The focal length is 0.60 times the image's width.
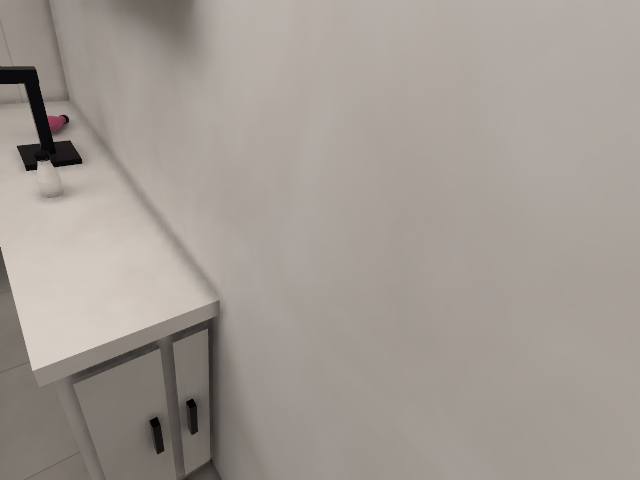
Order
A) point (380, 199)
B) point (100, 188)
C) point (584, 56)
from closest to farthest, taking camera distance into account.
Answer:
point (584, 56), point (380, 199), point (100, 188)

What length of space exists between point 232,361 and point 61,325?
377 millimetres

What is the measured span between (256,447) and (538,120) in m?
1.001

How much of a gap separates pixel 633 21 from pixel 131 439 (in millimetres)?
1248

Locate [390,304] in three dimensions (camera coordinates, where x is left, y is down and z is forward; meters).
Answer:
(-0.084, 0.077, 0.468)

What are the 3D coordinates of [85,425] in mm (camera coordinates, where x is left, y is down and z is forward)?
(556, 440, 932)

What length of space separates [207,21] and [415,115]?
17.29 inches

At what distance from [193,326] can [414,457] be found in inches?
25.49

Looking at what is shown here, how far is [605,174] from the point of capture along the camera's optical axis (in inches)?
10.47

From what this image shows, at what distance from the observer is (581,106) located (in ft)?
0.874

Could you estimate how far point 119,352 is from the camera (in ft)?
2.698

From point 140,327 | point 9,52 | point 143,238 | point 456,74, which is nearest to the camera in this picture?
point 456,74

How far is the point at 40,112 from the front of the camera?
1245 millimetres

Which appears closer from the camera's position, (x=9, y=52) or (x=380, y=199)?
(x=380, y=199)

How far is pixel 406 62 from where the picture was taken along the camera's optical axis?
36.3 cm

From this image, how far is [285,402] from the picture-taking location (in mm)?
787

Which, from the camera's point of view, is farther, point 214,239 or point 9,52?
point 9,52

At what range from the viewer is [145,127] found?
3.358 feet

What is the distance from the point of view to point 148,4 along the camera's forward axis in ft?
2.610

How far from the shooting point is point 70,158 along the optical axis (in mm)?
1321

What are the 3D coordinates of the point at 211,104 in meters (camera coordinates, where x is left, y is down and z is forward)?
(0.192, -0.239, 0.695)

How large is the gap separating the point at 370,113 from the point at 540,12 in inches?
6.91

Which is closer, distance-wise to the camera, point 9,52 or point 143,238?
point 143,238
